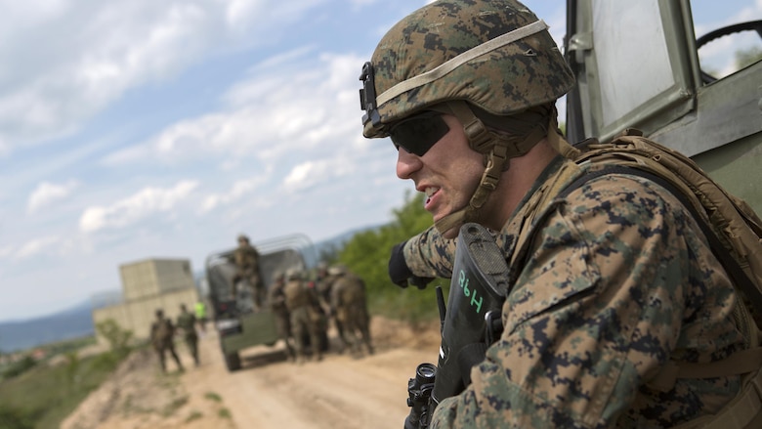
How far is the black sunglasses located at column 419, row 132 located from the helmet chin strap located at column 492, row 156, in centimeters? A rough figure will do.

11 cm

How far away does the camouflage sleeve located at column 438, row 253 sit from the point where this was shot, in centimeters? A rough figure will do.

176 cm

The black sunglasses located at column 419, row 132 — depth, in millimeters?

1394 mm

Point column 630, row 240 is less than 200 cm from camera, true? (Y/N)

Y

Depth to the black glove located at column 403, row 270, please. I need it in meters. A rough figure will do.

1.86 m

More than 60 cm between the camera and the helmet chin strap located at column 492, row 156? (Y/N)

Y

